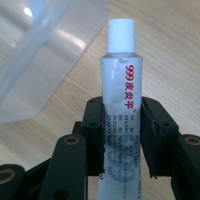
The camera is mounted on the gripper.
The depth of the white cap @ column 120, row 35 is 9.2 centimeters.
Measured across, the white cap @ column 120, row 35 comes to 1.4 centimeters.
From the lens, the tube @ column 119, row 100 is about 9.3 centimeters away.
